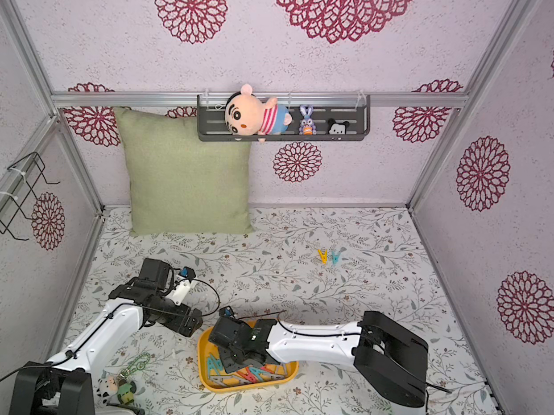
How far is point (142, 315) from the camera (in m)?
0.607
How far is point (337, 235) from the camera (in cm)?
116.0
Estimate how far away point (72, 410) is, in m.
0.414
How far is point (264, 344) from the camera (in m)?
0.606
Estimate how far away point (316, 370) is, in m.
0.865
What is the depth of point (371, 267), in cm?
107.1
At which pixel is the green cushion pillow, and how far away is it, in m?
(210, 178), 1.001 m
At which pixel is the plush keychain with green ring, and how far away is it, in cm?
(118, 384), 82.4 cm
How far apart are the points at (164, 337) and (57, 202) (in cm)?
53.4
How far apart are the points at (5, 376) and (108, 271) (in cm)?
66.1
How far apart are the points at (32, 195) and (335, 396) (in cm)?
91.5
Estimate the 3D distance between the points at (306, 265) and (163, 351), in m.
0.508
